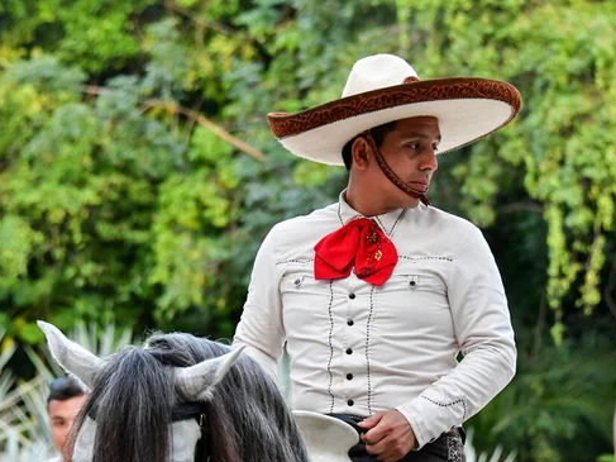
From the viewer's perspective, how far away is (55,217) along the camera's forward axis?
2297cm

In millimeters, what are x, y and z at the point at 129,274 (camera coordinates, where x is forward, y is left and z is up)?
(24306, 1612, -389)

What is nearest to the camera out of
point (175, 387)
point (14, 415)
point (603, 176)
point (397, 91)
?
point (175, 387)

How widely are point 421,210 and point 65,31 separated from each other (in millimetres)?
20216

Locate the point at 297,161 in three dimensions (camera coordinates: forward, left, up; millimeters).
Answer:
(21038, 79, 544)

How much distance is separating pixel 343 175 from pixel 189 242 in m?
2.59

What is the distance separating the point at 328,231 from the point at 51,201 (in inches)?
651

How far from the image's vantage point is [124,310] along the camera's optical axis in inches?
956

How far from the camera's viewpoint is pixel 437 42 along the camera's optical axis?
62.1 ft

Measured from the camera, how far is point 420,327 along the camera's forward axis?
6023 millimetres

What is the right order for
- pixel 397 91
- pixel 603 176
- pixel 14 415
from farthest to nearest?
pixel 14 415 → pixel 603 176 → pixel 397 91

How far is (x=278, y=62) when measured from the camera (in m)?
22.3

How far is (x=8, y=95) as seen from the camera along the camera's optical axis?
77.8 feet

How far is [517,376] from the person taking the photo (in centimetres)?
2235

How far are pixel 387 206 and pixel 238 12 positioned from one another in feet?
61.2

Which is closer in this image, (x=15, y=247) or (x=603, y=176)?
(x=603, y=176)

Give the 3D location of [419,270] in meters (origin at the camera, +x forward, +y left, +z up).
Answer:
(6.05, -0.25, -0.09)

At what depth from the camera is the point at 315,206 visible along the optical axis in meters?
20.6

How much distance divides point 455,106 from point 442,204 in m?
14.1

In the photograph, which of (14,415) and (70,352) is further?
(14,415)

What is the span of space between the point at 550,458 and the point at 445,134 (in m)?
15.3

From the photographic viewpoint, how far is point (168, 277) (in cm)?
2253

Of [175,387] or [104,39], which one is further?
[104,39]
